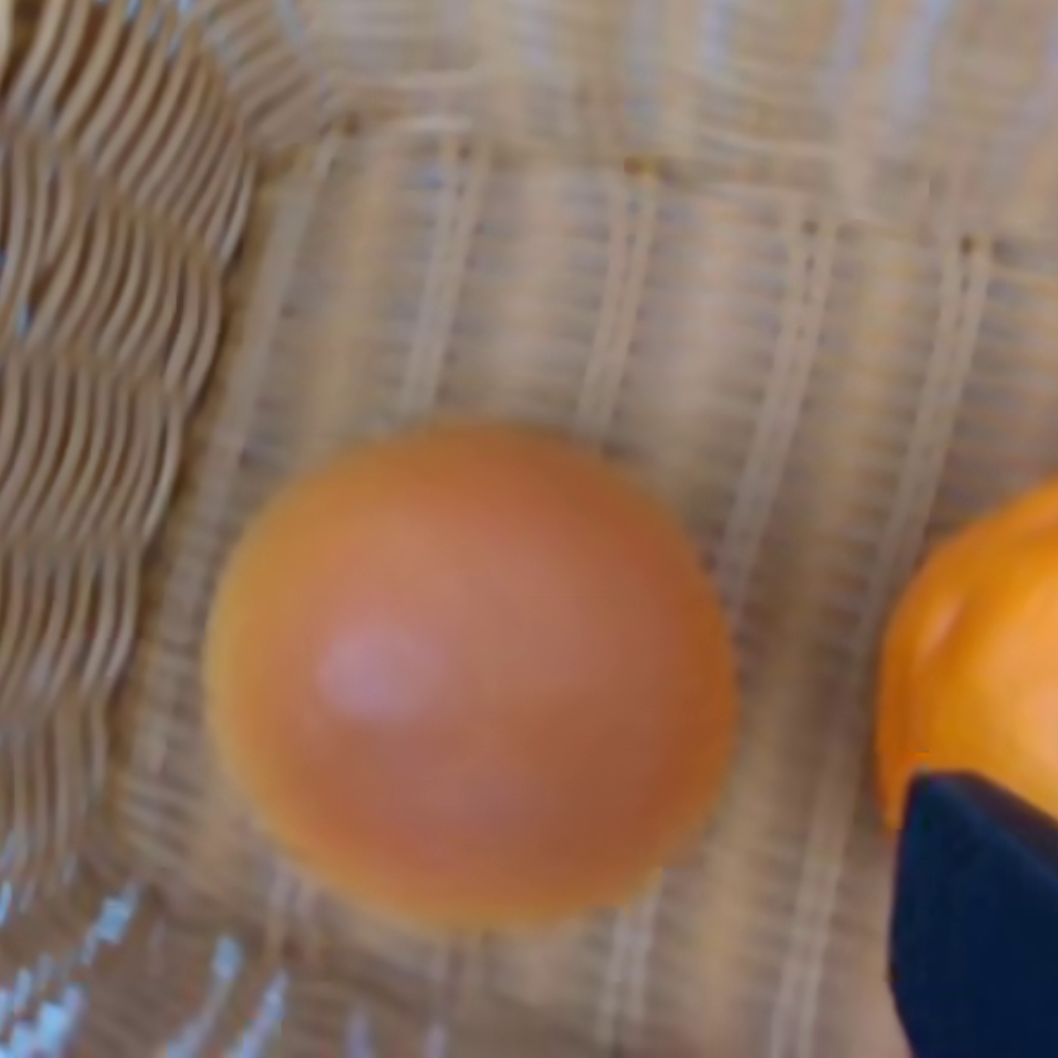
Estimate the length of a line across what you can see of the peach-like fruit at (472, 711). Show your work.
True size ≈ 6.5 cm
Endpoints: (459, 425), (483, 925)
Size in the image = √((483 − 459)² + (925 − 425)²) = 501 px
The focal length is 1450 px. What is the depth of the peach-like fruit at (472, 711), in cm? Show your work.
Distance = focal length × true size / size in the image = 1450 × 6.5 / 501 = 18.8 cm
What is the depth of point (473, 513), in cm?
18.1
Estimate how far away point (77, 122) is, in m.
0.19
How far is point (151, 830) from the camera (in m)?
0.23
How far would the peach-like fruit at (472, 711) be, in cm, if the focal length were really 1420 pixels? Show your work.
Distance = focal length × true size / size in the image = 1420 × 6.5 / 501 = 18.4 cm
